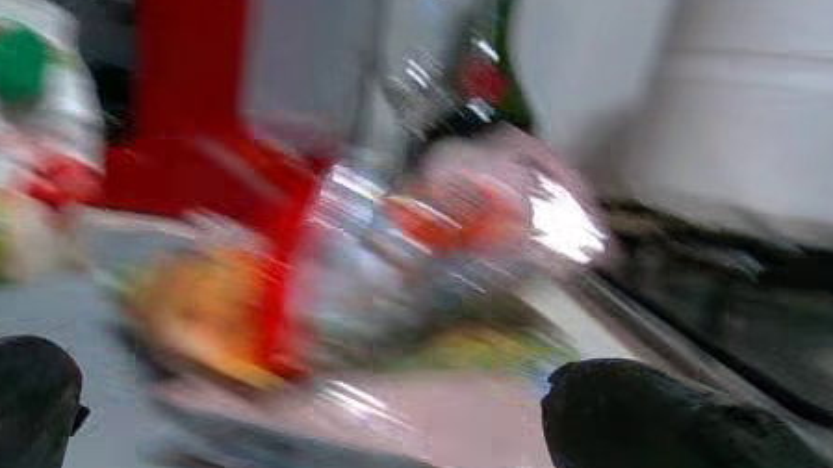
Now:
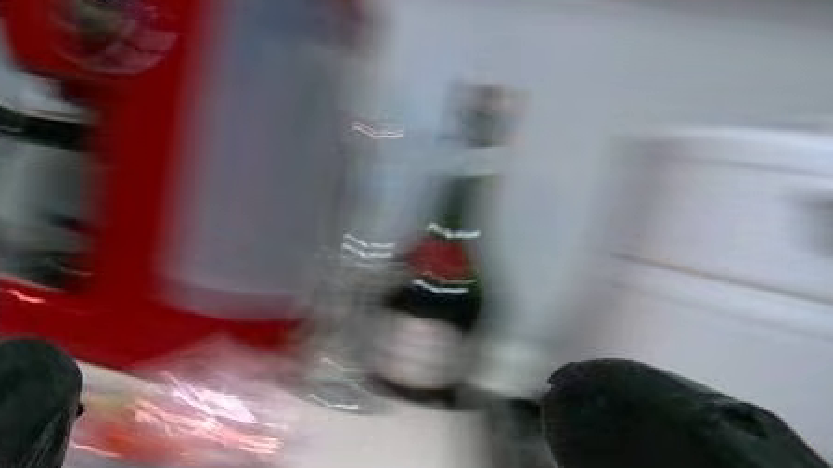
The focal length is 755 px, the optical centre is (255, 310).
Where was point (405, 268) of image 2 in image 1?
[452, 95]
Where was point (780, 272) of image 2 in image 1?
out of view
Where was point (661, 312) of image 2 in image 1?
[748, 103]
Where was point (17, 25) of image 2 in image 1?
out of view
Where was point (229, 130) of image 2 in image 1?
out of view
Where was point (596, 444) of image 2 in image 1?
on the gripper
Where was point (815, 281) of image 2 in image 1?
out of view
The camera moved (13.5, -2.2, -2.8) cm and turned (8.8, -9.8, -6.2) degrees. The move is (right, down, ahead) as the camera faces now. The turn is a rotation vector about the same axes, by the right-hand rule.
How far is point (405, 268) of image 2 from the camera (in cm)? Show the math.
Same point in image 1: (452, 95)
Lens distortion: small
Without the rotation = (452, 95) rotated by (-8.8, 9.8, 6.2) degrees = (607, 237)
Disparity in x = 607 − 405 = 202 px
Pixels from centre = 607 − 255 = 352 px
Depth = (focal length × move right − pixels from centre × move ahead) / disparity = (755 × 13.5 − 352 × (-2.8)) / 202 = (10192.5 − (-985.6)) / 202 = 11178.1 / 202 = 55.3 cm
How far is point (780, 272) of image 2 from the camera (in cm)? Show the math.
Same point in image 1: out of view, so can't triangulate
Depth ≈ 36.9 cm
